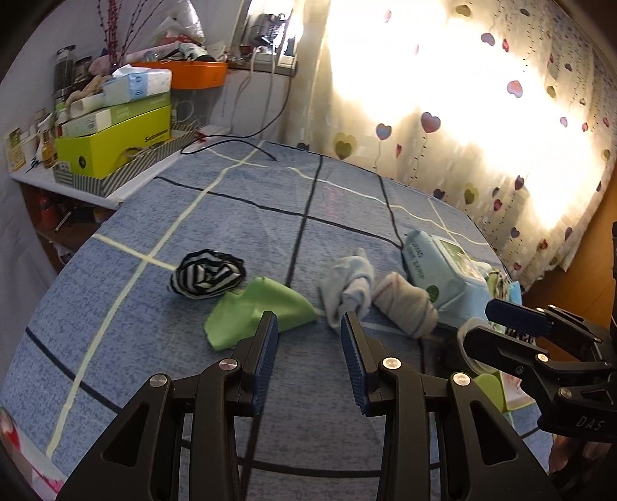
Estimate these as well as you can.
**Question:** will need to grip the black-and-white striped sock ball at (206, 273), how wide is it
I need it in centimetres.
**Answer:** 4.8

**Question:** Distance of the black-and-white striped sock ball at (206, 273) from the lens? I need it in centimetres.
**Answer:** 20.7

